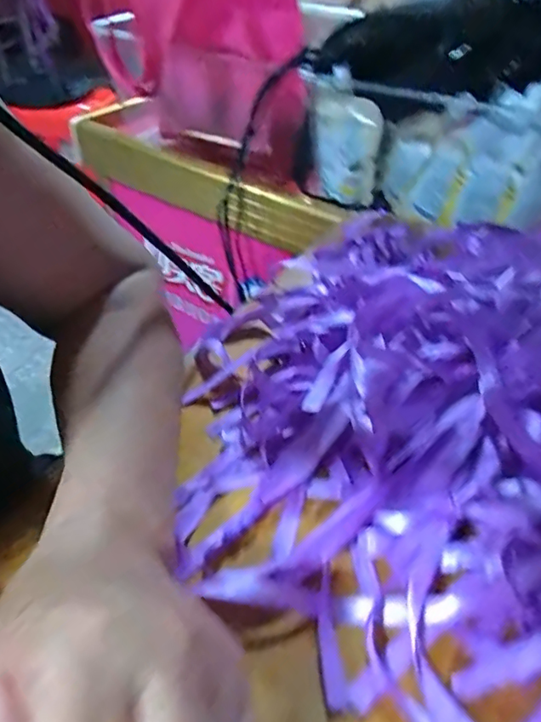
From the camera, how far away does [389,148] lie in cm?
56.3

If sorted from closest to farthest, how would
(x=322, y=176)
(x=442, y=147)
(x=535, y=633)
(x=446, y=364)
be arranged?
(x=535, y=633), (x=446, y=364), (x=442, y=147), (x=322, y=176)

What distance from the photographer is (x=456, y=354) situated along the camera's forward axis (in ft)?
0.968

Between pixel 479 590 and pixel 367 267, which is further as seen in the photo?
pixel 367 267

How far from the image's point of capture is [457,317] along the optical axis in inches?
12.20

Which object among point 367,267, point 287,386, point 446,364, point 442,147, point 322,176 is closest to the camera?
point 446,364

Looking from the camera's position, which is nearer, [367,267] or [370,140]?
[367,267]

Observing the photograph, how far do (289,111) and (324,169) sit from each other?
3.17 inches

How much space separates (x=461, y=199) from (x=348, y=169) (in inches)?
4.84

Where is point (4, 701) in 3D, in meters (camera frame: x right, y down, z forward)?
(-0.072, 0.093, 0.144)

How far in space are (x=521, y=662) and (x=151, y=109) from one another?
729 mm

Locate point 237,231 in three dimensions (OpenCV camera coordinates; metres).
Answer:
(-0.041, -0.161, 0.658)

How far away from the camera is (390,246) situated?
17.24 inches

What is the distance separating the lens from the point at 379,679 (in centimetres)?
21.0

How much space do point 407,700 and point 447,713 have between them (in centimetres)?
1.5

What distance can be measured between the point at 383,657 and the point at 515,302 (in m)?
0.205

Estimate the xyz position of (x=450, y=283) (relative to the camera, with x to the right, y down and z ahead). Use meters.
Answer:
(0.111, -0.048, 0.328)

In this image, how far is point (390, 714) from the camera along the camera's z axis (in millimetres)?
202

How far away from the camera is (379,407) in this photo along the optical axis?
28.0cm

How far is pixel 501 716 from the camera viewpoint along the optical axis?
0.665 ft

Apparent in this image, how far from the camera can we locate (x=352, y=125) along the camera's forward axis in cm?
54.4

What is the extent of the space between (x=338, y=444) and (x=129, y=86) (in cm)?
49.5

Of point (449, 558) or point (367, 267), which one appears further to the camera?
point (367, 267)
